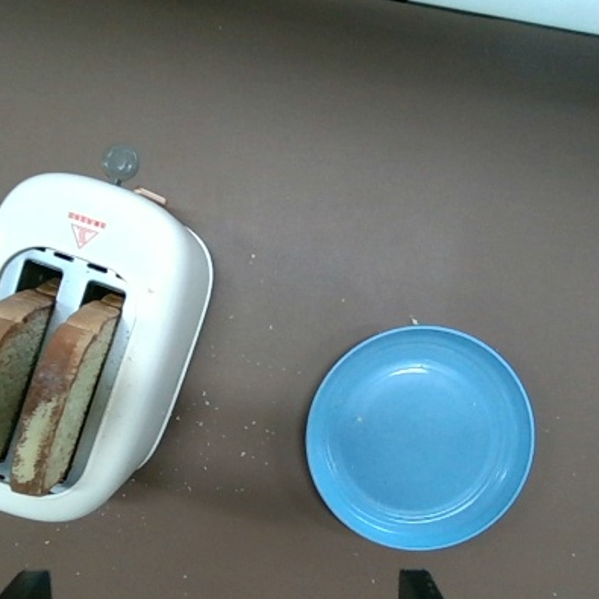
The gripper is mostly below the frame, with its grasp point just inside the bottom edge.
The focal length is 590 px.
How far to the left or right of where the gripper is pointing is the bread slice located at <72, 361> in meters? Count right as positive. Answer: -0.086
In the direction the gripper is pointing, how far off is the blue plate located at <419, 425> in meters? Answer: 0.359
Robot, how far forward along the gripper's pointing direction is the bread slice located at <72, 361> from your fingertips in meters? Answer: 0.134
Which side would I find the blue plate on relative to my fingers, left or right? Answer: right
